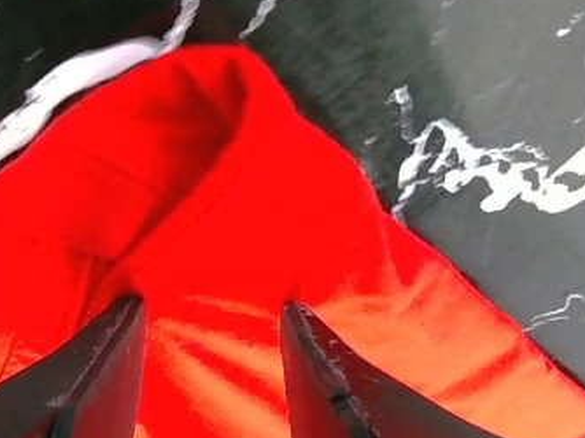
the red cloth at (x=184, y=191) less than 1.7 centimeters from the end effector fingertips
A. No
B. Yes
A
